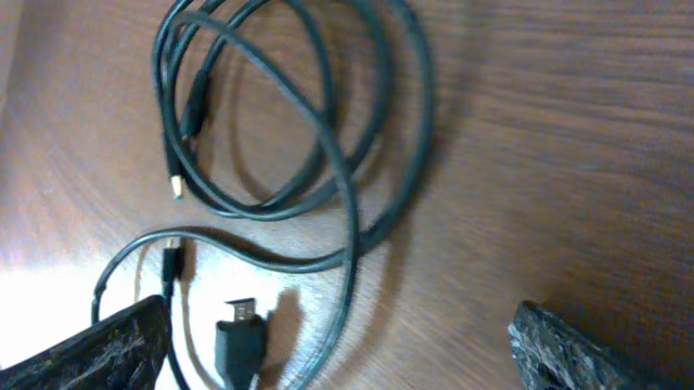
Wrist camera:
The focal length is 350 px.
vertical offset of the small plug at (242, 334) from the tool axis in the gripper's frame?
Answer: Down 1.9 in
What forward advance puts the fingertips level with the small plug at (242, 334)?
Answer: 1.6 in
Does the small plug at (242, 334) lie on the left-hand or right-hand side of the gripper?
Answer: Left
